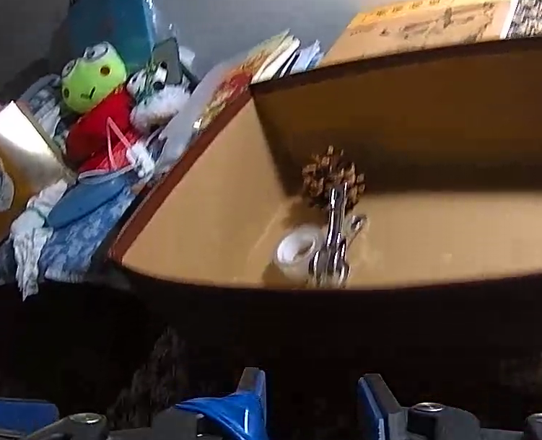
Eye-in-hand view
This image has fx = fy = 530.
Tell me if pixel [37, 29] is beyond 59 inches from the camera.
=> No.
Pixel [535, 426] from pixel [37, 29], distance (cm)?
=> About 130.6 centimetres.
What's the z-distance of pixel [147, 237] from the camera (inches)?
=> About 14.3 inches.
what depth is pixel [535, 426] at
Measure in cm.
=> About 7.8 centimetres.
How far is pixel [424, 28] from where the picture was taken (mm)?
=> About 599 millimetres.
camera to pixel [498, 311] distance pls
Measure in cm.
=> About 18.1 centimetres.
